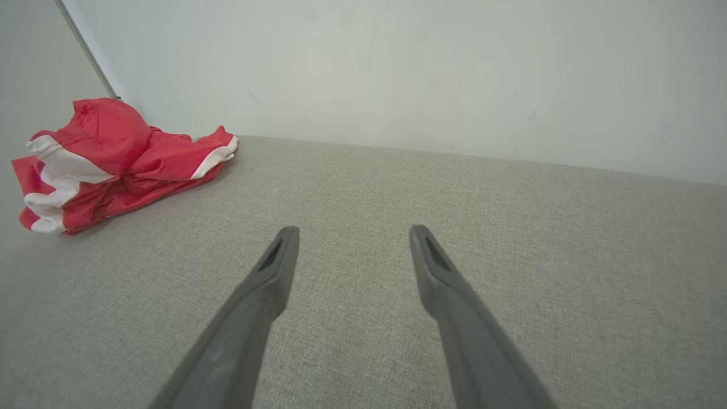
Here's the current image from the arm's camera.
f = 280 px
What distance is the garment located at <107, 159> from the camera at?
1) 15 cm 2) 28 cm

2)

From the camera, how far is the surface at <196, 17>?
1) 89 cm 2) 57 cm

2)

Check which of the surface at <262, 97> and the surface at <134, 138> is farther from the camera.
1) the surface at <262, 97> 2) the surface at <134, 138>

1)

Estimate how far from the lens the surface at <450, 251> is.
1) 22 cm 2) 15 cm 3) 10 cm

1)

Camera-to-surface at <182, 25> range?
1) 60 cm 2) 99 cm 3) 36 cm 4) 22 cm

1)

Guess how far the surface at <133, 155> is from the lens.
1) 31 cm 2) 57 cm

1)

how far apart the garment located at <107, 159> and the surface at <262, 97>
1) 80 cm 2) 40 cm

2)

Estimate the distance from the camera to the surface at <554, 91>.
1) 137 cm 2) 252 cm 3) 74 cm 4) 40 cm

4)

